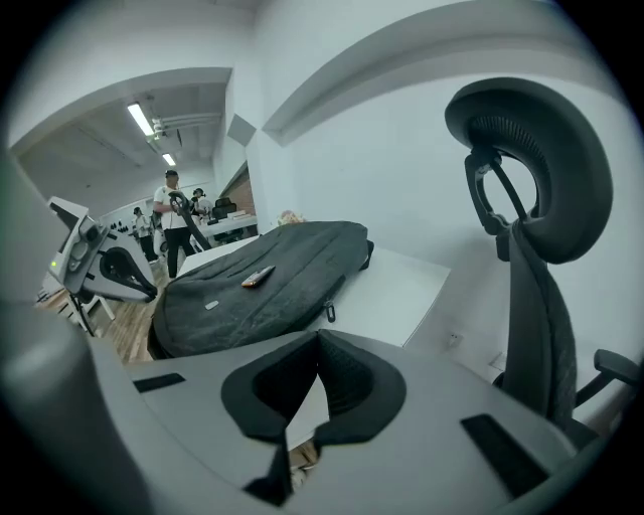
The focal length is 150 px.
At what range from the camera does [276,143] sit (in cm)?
95.8

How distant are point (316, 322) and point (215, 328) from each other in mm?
138

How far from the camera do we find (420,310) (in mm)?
208

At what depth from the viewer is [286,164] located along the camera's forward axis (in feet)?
3.371

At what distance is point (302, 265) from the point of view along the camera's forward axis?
0.253 meters

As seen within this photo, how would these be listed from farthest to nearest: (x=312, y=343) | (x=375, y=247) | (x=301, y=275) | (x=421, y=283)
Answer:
(x=375, y=247)
(x=421, y=283)
(x=301, y=275)
(x=312, y=343)

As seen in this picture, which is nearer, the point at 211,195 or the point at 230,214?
the point at 230,214

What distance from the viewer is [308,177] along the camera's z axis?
88.6 centimetres

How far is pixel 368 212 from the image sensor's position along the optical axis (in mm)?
650

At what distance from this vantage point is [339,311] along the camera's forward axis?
23.0cm

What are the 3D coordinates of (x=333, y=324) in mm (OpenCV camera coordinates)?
(18, 100, 207)

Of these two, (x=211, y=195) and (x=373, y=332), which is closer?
(x=373, y=332)

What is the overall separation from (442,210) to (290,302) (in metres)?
0.540

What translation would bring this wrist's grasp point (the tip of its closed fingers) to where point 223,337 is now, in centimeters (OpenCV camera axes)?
(-10.7, 4.3, 4.1)

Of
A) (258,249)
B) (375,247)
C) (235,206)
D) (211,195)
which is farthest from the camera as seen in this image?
(211,195)

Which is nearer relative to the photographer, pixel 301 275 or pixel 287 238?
pixel 301 275

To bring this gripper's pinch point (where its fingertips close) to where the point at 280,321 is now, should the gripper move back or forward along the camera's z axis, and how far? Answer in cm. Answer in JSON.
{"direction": "forward", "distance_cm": 4.5}

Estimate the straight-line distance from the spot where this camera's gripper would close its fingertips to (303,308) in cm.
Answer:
6.2

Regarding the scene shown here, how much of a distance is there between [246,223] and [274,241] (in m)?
1.440

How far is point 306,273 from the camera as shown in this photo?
22.7cm

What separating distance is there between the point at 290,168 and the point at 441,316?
1247 millimetres

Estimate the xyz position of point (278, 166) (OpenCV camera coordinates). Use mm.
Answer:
(-320, -666, 1021)

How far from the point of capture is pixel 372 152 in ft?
1.733

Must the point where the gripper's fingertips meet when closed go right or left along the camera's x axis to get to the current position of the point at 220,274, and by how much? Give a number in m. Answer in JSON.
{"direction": "left", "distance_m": 0.217}

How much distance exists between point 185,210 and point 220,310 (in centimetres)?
107.3

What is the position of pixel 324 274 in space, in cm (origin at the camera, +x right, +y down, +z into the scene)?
(0.5, 2.7, 21.7)

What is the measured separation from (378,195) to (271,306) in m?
0.593
